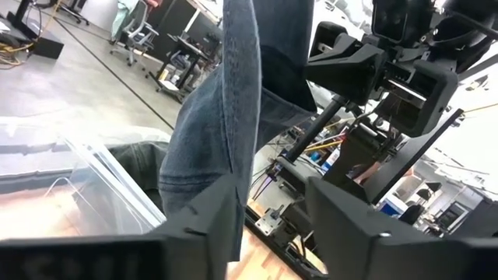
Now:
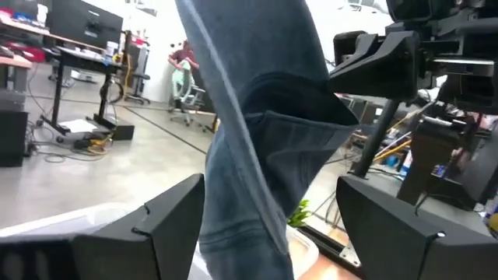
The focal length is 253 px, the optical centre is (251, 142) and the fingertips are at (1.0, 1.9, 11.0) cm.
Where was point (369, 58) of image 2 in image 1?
[344, 60]
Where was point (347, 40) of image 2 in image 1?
[328, 31]
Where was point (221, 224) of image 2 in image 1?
[191, 171]
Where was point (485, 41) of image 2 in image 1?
[428, 81]
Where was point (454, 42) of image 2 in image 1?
[407, 72]
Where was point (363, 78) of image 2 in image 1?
[333, 75]
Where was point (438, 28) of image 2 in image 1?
[401, 54]
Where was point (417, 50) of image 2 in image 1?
[380, 67]
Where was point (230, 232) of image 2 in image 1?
[197, 179]
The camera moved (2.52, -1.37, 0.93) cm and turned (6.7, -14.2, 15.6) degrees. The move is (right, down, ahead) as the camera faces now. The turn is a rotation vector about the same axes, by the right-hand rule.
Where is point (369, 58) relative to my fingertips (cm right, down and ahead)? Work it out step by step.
Match in image 1: (344, 60)
Lens distortion: small
Without the rotation = (344, 60) rotated by (-6.7, 14.2, -15.6) degrees = (393, 51)
Parallax in x = 393 - 369 = 24 px
Pixels from centre = 393 - 251 = 142 px
Depth = (focal length * move right - pixels from centre * move ahead) / parallax = (253 * 2.52 - 142 * 0.93) / 24 = (637.56 - 132.06) / 24 = 505.5 / 24 = 21.1 cm
Right of the camera ≈ 10.0 cm
Down from the camera ≈ -7.1 cm
From the fingertips = (right, down, depth) - fingertips = (10.0, -7.1, 21.1) - (1.0, 1.9, 11.0) = (9.0, -9.0, 10.1) cm
If I closed now, would that point be between the fingertips? no
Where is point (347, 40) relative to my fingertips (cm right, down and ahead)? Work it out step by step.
Match in image 1: (328, 31)
Lens distortion: small
Without the rotation = (328, 31) rotated by (-6.7, 14.2, -15.6) degrees = (365, 30)
Parallax in x = 365 - 347 = 18 px
Pixels from centre = 365 - 251 = 114 px
Depth = (focal length * move right - pixels from centre * move ahead) / parallax = (253 * 2.52 - 114 * 0.93) / 18 = (637.56 - 106.02) / 18 = 531.54 / 18 = 29.5 cm
Right of the camera ≈ 11.4 cm
Down from the camera ≈ -12.0 cm
From the fingertips = (right, down, depth) - fingertips = (11.4, -12.0, 29.5) - (1.0, 1.9, 11.0) = (10.4, -13.9, 18.5) cm
If I closed now, would that point be between the fingertips? no
